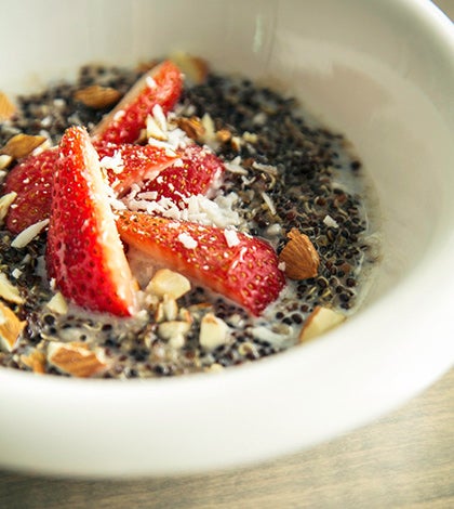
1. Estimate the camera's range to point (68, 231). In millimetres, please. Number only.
270
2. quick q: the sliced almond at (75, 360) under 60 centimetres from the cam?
Yes.
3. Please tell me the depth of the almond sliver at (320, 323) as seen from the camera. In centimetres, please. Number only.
26.4
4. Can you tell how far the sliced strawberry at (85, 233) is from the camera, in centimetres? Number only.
26.7
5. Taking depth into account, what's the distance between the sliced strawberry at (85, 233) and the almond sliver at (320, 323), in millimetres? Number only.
51
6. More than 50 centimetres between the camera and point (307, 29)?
No.
